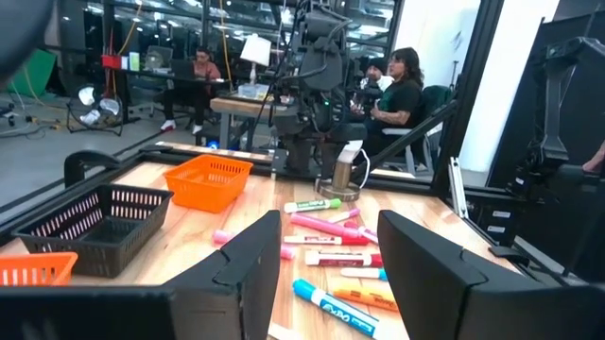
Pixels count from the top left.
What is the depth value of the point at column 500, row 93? 320.9 centimeters
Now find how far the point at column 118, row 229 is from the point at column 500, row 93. 374.2 centimeters
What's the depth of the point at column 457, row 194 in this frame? 69.3 centimeters
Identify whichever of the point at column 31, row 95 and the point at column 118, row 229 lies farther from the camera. The point at column 31, row 95
